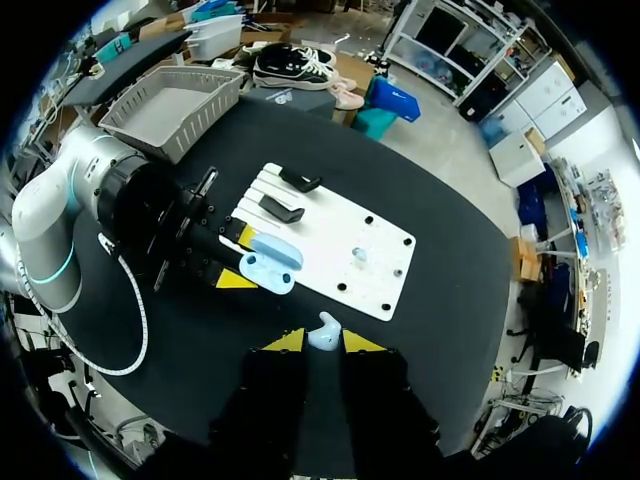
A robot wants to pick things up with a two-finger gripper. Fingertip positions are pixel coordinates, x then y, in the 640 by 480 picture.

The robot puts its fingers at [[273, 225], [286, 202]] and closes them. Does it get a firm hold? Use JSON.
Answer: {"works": true}

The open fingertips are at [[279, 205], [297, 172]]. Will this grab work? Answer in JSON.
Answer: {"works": false, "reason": "finger_hits_object"}

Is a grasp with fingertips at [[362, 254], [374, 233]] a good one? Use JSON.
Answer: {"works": false, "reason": "finger_hits_object"}

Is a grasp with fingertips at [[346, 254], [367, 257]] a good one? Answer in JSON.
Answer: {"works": true}

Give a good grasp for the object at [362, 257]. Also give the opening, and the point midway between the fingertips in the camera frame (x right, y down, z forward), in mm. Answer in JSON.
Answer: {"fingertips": [[340, 252], [373, 258]], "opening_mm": 54, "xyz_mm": [51, 7, 323]}

